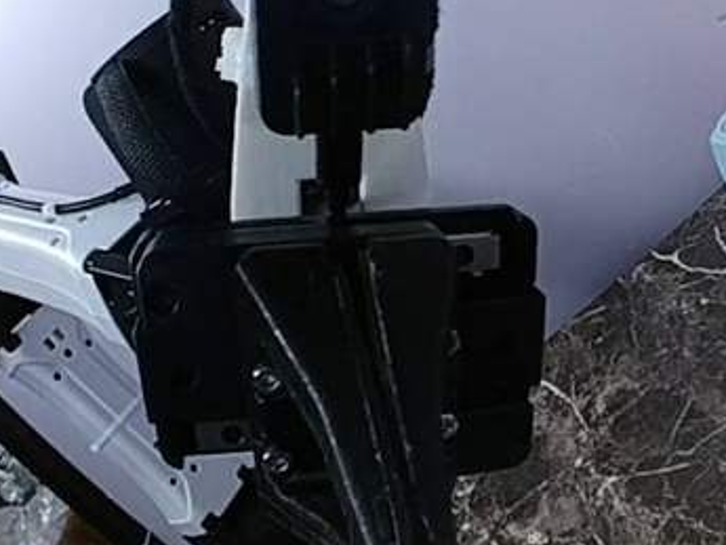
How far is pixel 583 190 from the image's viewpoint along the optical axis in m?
0.68

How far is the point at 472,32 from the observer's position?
2.072 feet

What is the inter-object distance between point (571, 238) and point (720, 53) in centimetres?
24.7

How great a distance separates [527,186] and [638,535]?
0.37 m

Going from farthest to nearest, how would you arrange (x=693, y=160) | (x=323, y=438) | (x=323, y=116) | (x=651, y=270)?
1. (x=693, y=160)
2. (x=651, y=270)
3. (x=323, y=116)
4. (x=323, y=438)

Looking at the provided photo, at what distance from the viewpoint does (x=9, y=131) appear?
64.0 centimetres

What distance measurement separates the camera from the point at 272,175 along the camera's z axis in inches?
6.96

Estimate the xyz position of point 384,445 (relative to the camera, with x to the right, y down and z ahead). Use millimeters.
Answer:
(3, 28, 114)

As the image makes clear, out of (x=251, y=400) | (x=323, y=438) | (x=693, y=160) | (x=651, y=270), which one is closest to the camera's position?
(x=323, y=438)

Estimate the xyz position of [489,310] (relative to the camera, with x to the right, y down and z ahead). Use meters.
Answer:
(0.031, 0.010, 0.178)

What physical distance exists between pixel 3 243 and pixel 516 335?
0.29 meters

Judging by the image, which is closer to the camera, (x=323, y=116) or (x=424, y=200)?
(x=323, y=116)

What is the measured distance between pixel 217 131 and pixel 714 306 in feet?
1.42

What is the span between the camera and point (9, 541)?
0.82m

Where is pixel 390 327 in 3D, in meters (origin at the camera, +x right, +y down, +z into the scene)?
(0.005, 0.010, 0.134)

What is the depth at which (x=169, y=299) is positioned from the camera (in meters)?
0.16

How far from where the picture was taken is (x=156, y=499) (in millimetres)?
487

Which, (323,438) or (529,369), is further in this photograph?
(529,369)

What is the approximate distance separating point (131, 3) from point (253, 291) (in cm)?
56.3

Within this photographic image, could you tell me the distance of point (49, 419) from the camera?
2.434 ft

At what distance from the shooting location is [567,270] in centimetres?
69.8
